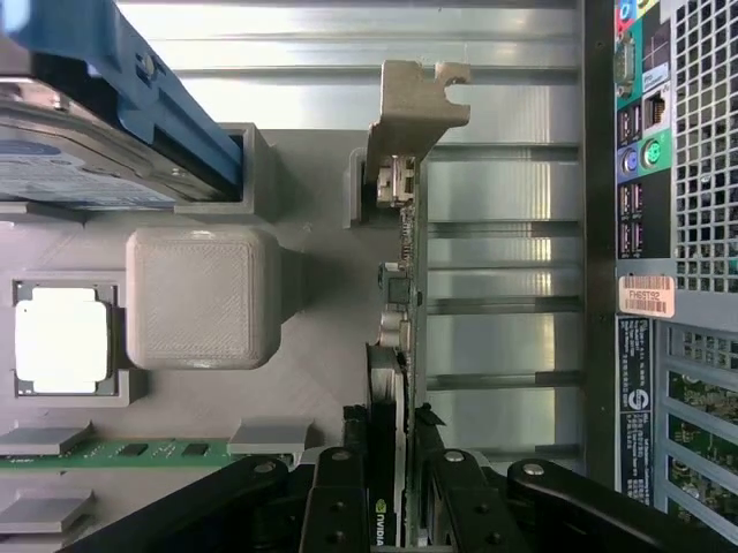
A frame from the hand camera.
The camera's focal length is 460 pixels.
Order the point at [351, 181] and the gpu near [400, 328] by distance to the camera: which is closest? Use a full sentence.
In this photo, of the point at [351, 181] and the gpu near [400, 328], the one closer to the camera is the gpu near [400, 328].

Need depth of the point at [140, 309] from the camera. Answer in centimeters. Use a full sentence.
The point at [140, 309] appears at a camera distance of 8.8 centimeters.

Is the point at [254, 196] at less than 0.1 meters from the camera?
no

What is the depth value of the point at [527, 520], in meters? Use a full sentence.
From the viewpoint of this photo, the point at [527, 520] is 0.095 meters away.

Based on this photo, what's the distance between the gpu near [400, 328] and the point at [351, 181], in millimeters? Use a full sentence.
As the crow flies, the gpu near [400, 328] to the point at [351, 181] is 74 millimeters.

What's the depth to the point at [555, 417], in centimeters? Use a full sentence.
Measured from the camera, the point at [555, 417] is 23.9 centimeters away.

